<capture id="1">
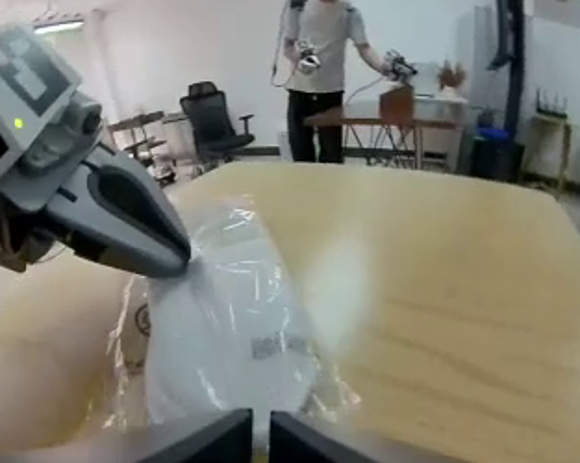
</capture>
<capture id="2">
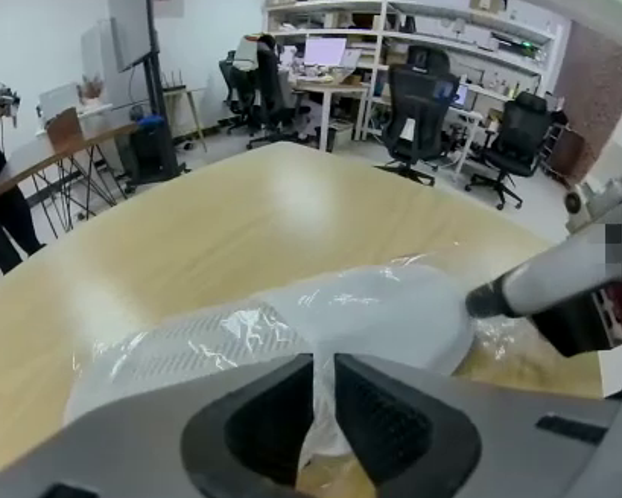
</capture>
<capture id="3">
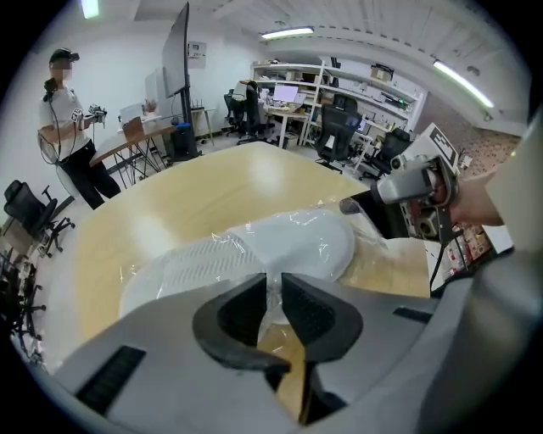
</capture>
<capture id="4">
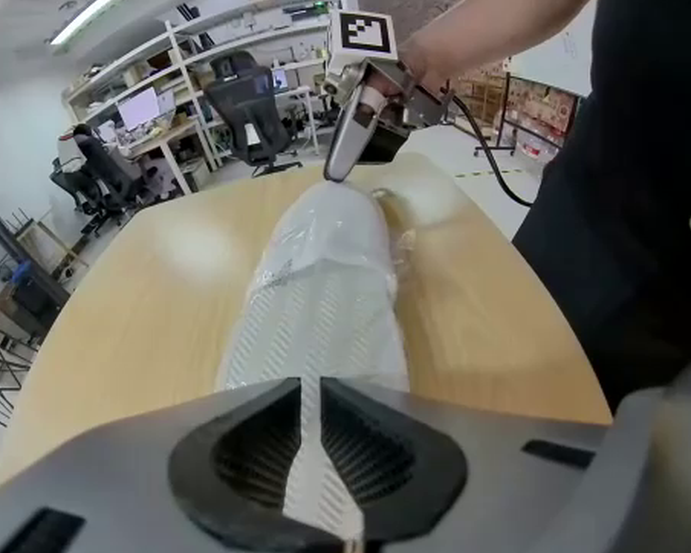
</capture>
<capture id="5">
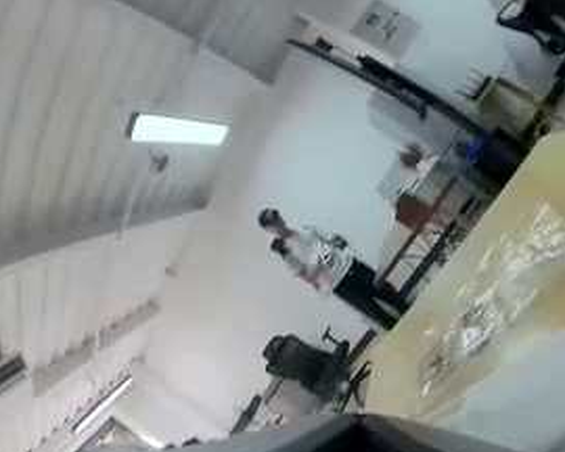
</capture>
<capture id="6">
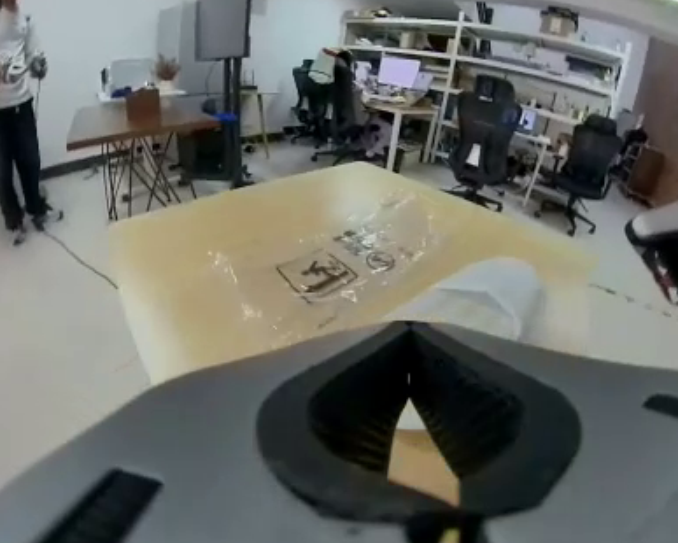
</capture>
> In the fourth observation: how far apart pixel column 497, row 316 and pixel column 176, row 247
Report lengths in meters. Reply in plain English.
Approximately 0.370 m.
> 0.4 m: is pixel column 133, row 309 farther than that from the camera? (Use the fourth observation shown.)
no
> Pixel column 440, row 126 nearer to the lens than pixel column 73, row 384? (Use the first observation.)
no
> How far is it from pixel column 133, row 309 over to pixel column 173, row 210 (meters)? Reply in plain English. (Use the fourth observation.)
Approximately 0.243 m.
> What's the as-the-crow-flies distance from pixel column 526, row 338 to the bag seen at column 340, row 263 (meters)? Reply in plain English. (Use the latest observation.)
I'd say 0.244 m.
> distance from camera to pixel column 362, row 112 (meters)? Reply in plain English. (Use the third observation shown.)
2.628 m.
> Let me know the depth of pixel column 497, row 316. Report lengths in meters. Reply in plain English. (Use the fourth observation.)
Depth: 0.164 m.
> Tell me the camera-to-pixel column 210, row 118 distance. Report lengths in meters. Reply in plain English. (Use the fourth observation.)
About 2.213 m from the camera.
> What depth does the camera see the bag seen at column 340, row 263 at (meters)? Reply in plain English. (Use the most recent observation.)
Somewhere near 0.358 m.
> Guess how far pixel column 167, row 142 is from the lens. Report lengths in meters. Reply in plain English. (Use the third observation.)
1.520 m from the camera.
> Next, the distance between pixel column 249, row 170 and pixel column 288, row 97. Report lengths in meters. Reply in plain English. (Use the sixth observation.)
Roughly 1.425 m in a straight line.
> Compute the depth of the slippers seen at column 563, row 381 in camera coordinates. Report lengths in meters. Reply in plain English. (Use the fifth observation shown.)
0.141 m, roughly.
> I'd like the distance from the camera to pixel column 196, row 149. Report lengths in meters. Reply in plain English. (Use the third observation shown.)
1.399 m, roughly.
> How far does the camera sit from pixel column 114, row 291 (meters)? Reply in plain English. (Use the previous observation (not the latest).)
It's 3.716 m away.
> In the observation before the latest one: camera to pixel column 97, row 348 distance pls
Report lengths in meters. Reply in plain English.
I'd estimate 3.548 m.
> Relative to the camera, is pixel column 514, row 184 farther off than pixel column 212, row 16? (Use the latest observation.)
yes
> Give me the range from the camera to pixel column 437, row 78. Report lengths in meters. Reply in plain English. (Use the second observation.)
1.136 m.
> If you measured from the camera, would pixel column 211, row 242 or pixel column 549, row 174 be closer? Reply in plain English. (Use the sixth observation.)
Pixel column 211, row 242, I think.
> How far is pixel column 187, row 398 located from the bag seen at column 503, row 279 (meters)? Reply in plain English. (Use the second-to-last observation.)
It's about 5.752 m.
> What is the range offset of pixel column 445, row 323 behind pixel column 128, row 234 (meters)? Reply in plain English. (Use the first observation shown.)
0.026 m farther.
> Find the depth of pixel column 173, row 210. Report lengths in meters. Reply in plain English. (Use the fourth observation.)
Looks like 0.352 m.
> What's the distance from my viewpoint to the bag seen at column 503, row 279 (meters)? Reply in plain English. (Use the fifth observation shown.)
Somewhere near 0.341 m.
